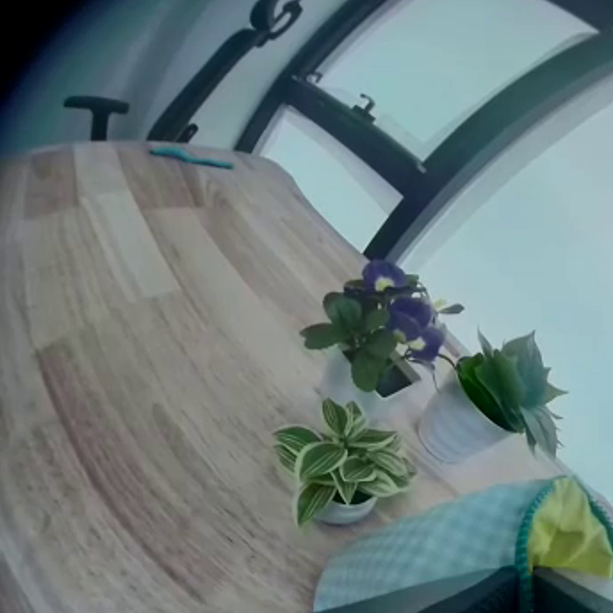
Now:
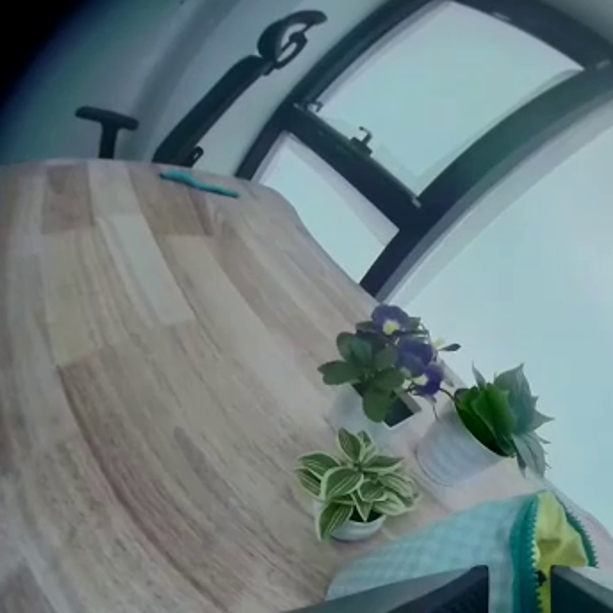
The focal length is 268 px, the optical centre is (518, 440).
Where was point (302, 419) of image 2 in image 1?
[290, 391]
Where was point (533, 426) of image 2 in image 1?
[545, 400]
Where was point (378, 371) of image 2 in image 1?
[370, 334]
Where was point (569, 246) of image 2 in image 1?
[583, 214]
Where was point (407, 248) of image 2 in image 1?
[412, 216]
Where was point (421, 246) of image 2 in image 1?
[426, 214]
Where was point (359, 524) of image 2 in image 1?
[346, 506]
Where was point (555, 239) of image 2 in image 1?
[568, 207]
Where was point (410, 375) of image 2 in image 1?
[405, 338]
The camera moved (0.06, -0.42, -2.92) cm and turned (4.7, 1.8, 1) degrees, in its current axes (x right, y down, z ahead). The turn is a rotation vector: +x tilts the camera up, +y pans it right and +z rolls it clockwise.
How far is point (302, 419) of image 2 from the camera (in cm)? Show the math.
Match in image 1: (290, 391)
Lens distortion: too large to triangulate
Depth ≈ 23.2 cm
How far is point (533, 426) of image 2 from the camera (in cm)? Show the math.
Match in image 1: (545, 400)
Lens distortion: small
Corrected for the turn = (545, 400) rotated by (-4.7, -1.8, -1) degrees = (536, 422)
Disparity in y = 422 - 426 = -4 px, too small to triangulate
Depth ≈ 34.9 cm
